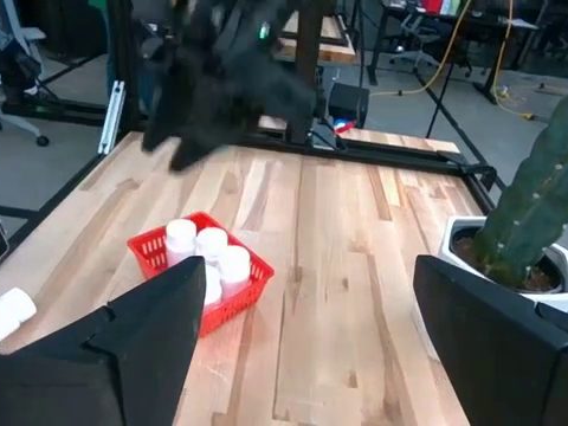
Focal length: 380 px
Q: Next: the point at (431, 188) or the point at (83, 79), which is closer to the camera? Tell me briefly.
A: The point at (431, 188) is closest.
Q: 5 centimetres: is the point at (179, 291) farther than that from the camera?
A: yes
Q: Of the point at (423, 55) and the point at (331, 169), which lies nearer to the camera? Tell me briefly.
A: Looks like the point at (331, 169).
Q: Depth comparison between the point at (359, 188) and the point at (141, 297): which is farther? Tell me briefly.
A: My answer is the point at (359, 188).
